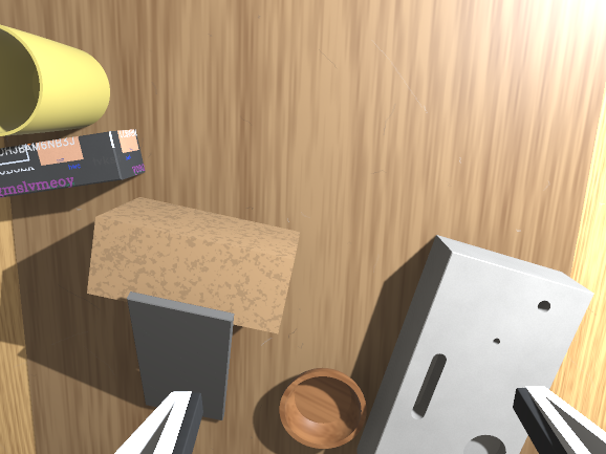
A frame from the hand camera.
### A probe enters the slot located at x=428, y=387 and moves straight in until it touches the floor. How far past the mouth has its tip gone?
1.4cm.

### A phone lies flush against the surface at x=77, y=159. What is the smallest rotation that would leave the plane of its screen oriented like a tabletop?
0°.

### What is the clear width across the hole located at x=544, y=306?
0.7cm.

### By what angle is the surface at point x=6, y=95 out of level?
88°.

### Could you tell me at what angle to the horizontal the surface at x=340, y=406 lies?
0°.

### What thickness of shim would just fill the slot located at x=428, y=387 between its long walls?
0.9cm.

